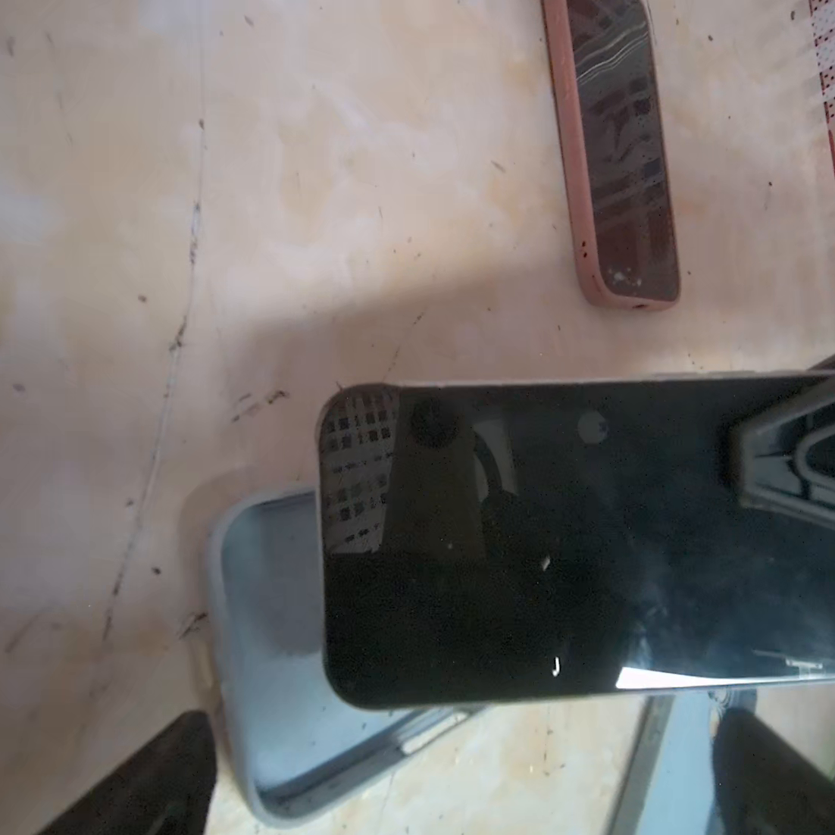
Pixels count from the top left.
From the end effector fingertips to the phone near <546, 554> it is 4 centimeters.
